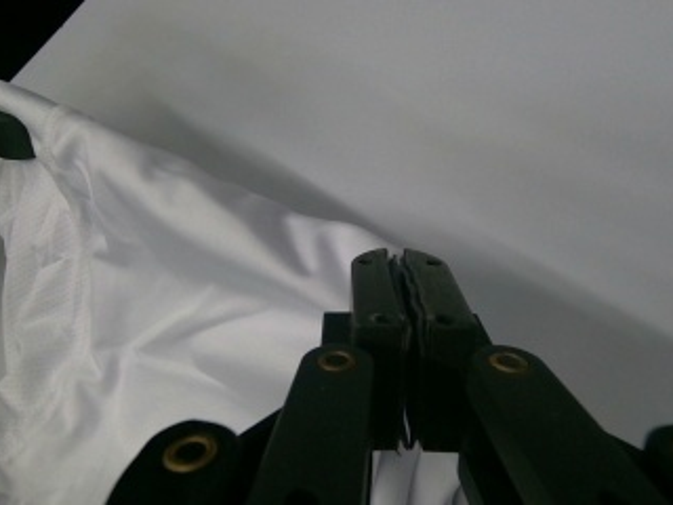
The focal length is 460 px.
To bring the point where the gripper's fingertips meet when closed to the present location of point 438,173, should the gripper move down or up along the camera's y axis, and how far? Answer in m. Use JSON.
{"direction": "up", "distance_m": 0.037}

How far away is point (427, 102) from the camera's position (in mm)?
192

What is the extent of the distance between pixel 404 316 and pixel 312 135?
5.99 inches

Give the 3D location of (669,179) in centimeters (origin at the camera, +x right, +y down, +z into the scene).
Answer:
(10.1, -2.2, 13.5)

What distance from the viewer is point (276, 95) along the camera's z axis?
0.794 ft

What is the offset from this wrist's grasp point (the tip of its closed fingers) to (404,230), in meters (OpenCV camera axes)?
(0.014, -0.015, 0.060)

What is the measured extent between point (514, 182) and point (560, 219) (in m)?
0.022

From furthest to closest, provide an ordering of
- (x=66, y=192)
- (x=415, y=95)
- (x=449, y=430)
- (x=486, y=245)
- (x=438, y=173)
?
(x=66, y=192)
(x=415, y=95)
(x=438, y=173)
(x=486, y=245)
(x=449, y=430)

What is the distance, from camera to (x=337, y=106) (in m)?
0.216

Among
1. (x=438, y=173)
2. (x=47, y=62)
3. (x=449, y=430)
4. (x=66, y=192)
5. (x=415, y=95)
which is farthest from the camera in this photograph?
(x=47, y=62)

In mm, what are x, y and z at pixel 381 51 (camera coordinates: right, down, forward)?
(22, -96, 218)

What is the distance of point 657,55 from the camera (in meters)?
0.154

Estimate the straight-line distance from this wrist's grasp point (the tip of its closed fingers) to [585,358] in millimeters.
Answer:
65

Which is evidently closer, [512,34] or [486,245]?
[486,245]

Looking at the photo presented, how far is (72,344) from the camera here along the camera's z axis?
21.7 cm

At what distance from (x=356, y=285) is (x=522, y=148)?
0.346 feet

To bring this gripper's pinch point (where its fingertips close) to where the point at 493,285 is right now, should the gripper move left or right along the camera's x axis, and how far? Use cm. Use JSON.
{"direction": "right", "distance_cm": 4.0}

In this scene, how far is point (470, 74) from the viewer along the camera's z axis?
187 mm

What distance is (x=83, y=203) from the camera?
214mm

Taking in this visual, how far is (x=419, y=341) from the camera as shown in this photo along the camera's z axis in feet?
0.259

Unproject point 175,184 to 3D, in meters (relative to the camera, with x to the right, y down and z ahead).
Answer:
(-0.064, -0.027, 0.183)

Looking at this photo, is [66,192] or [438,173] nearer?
[438,173]

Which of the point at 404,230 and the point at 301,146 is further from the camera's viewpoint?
the point at 301,146

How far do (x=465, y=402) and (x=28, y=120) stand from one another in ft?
0.693

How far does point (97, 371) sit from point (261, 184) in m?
0.111

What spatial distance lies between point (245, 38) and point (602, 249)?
0.243 metres

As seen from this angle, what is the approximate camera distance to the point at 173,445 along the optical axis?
0.056 metres
